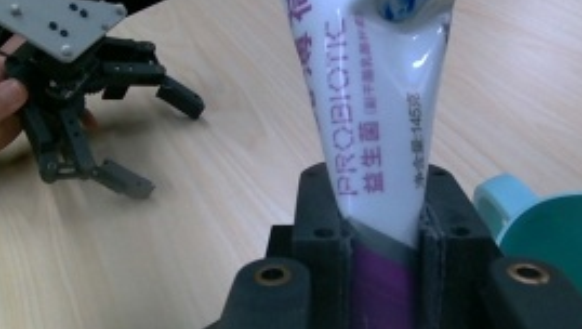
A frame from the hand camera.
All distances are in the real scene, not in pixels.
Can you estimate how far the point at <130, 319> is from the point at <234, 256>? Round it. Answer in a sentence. From the point at <234, 256> to the point at <130, 319> it is 7 cm.
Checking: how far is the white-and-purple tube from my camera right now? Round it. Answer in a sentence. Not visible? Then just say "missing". Measured from the camera, the white-and-purple tube is 8 cm away.
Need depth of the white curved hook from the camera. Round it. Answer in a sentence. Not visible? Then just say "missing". missing
